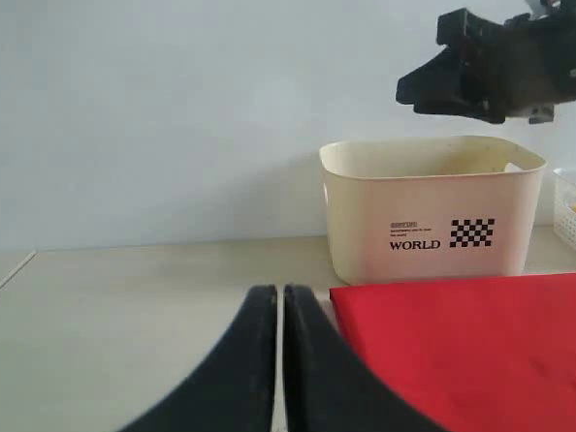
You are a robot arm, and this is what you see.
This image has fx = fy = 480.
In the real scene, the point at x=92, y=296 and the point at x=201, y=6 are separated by 15.1 in, point to point.
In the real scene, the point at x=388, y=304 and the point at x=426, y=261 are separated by 3.3 in, point to point.
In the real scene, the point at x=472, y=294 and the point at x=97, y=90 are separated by 20.4 in, point to point.
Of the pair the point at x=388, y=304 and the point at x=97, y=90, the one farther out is the point at x=97, y=90.
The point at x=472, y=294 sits 20.5 in from the camera.
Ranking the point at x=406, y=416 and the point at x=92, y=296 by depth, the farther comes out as the point at x=92, y=296.
